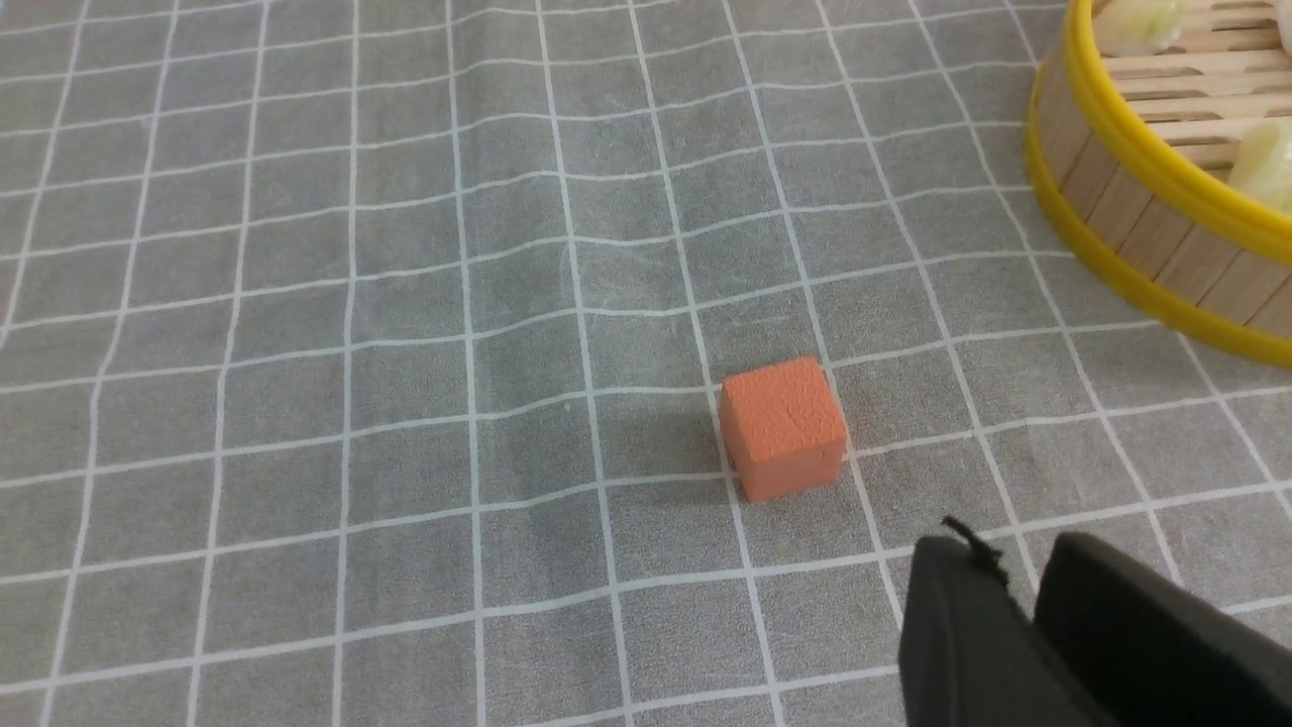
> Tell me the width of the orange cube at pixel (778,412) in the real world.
Just about 4.2 centimetres.
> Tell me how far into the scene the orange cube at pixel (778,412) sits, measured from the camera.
About 31.6 centimetres.
